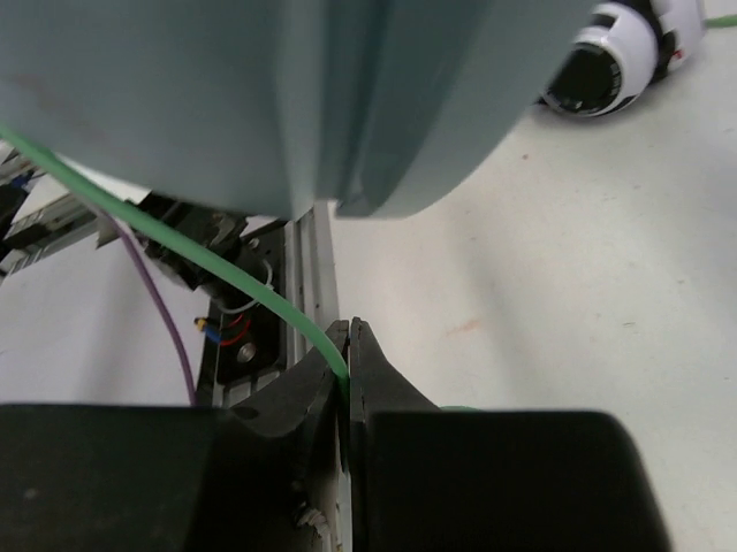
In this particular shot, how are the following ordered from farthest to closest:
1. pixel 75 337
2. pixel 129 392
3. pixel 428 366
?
pixel 75 337 > pixel 129 392 > pixel 428 366

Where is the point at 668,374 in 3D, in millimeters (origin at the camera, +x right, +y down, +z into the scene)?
(179, 55, 266)

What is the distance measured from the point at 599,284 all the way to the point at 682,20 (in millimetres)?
236

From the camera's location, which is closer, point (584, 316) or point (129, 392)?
point (584, 316)

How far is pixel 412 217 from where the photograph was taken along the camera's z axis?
446mm

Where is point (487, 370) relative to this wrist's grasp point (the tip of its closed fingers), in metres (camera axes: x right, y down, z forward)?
(0.090, 0.045, 0.167)

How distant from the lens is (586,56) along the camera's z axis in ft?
1.173

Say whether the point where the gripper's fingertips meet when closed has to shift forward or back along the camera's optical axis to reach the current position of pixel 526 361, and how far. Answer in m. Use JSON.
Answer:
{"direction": "forward", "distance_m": 0.159}

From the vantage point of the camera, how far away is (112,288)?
61.9 cm

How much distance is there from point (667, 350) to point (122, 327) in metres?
0.558

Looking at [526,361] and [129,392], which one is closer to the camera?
[526,361]

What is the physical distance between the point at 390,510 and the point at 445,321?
1.090 feet

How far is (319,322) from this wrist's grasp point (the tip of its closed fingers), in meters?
0.271

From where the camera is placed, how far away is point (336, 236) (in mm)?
479

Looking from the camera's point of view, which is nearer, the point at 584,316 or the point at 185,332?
the point at 584,316

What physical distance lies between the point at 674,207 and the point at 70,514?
1.300ft

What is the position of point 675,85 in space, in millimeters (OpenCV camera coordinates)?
(278, -179, 404)

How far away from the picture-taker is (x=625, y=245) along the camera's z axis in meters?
0.329

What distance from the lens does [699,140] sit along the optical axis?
357mm

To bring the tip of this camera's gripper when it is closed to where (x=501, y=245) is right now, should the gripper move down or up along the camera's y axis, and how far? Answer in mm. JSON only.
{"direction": "up", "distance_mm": 48}

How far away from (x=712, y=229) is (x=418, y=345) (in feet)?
0.726

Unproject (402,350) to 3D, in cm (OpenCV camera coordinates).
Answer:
(2.6, 5.3, 35.7)

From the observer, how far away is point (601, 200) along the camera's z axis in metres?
0.363

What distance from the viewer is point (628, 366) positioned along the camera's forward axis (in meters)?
0.278

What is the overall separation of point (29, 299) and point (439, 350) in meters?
0.707

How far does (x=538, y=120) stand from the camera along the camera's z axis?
456mm

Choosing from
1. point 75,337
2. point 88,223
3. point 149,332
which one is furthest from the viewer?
point 88,223
